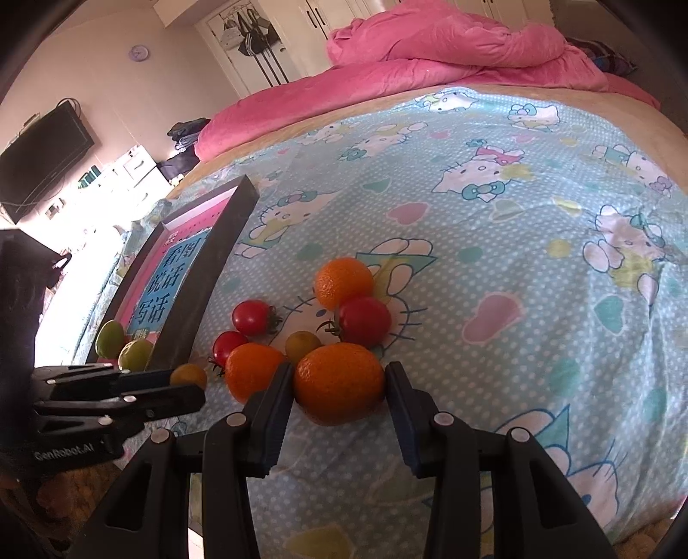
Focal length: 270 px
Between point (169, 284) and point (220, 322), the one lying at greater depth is point (169, 284).
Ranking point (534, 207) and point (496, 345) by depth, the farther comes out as point (534, 207).
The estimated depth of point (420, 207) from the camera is 21 cm.
